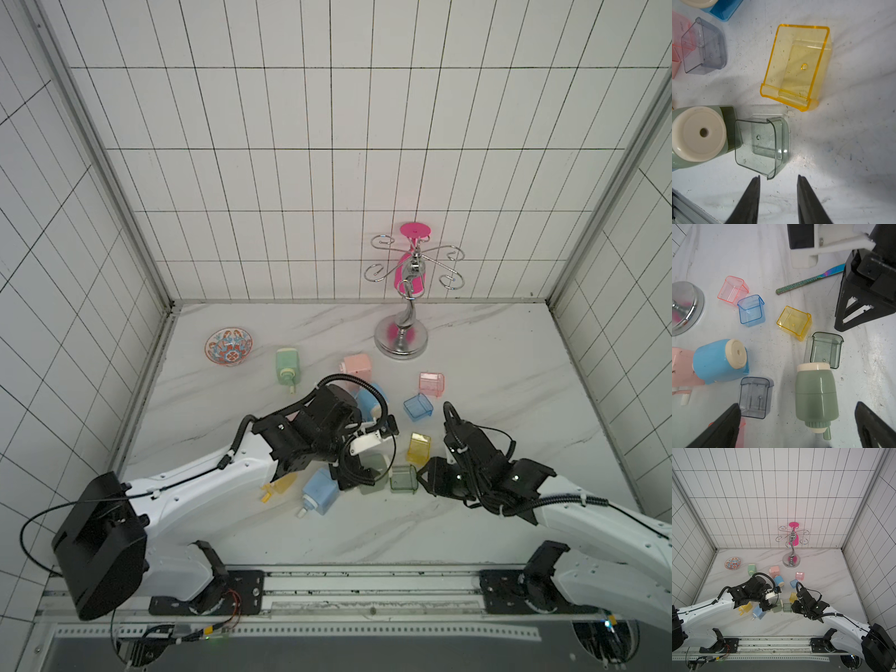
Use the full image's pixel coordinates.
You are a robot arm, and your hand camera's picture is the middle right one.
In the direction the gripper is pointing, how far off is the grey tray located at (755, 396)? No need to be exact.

Roughly 105 millimeters.

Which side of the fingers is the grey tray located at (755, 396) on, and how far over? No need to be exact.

It's 71 millimeters left.

